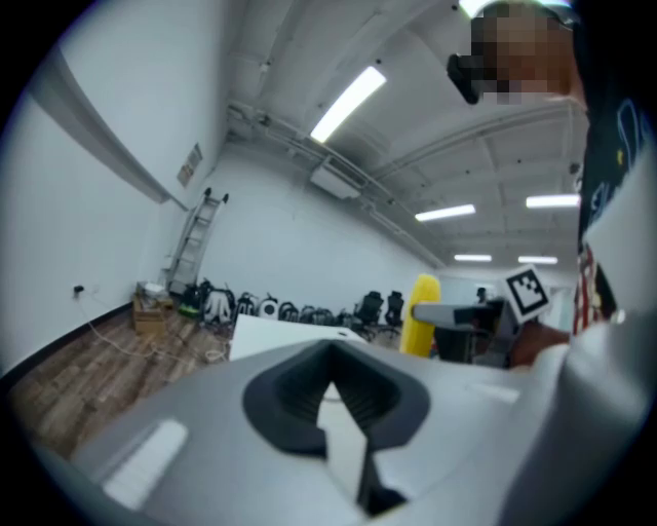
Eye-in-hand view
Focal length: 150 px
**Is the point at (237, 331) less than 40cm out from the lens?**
no

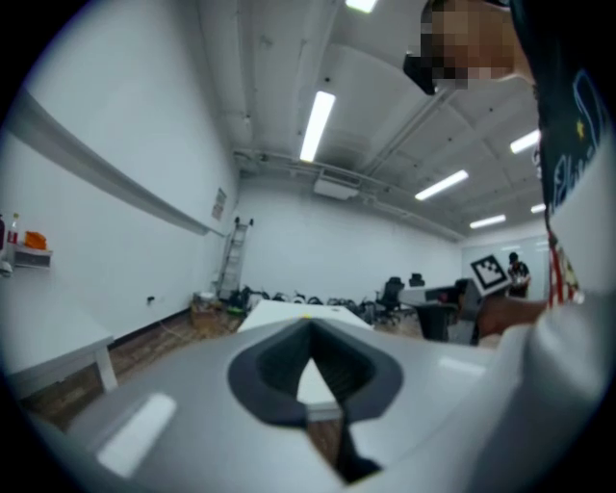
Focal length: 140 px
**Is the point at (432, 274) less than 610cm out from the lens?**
yes

